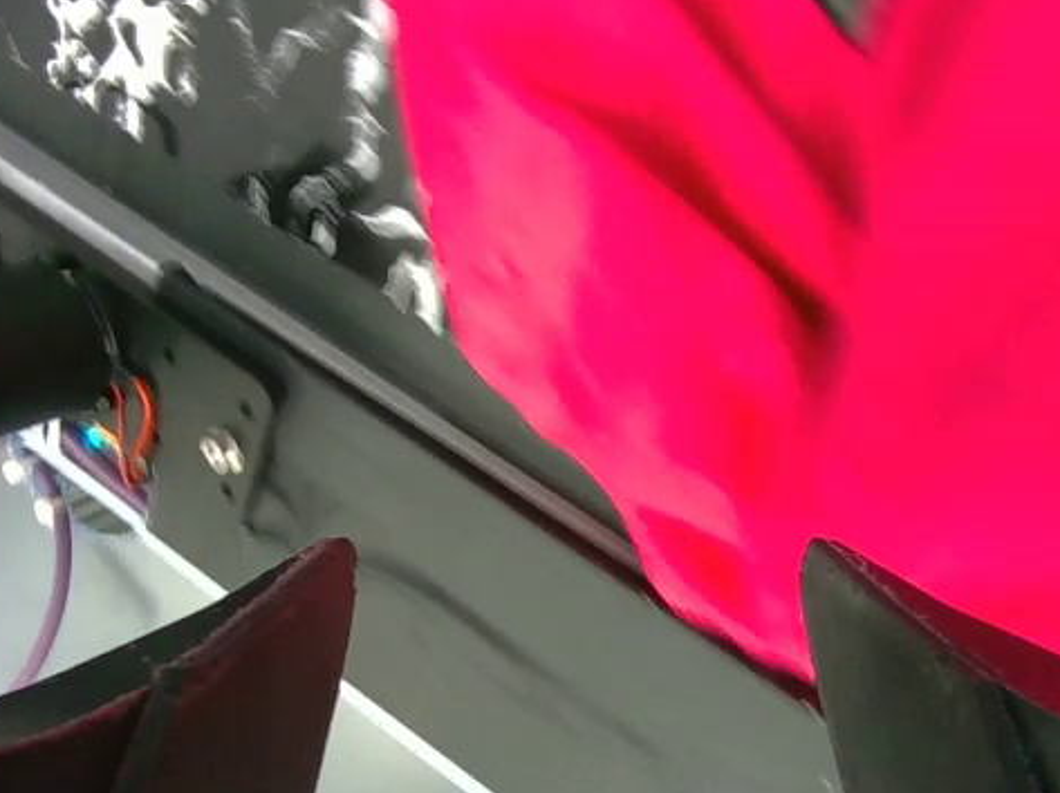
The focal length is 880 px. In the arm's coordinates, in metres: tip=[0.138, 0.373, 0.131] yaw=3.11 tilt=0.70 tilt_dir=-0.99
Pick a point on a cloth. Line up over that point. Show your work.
Cloth: at (931, 294)
Where the gripper would land: (728, 428)
Gap right in the picture: about 0.047 m
Gap up in the picture: about 0.037 m
Picture right, in the arm's axes = (cos(yaw), sin(yaw)) = (cos(3.11), sin(3.11)) = (-1.000, 0.032)
Picture up, in the arm's axes = (-sin(yaw), cos(yaw)) = (-0.032, -1.000)
Move = gap right * picture right + gap up * picture up = 0.047 * (-1.000, 0.032) + 0.037 * (-0.032, -1.000) = (-0.048, -0.035) m
Goal = tip + move = (0.138, 0.373) + (-0.048, -0.035) = (0.090, 0.338) m
Distance to move = sqrt((-0.048)^2 + (-0.035)^2) = 0.059 m
Lined up to begin with (within 0.02 m)? 0.059 >= 0.02, so no
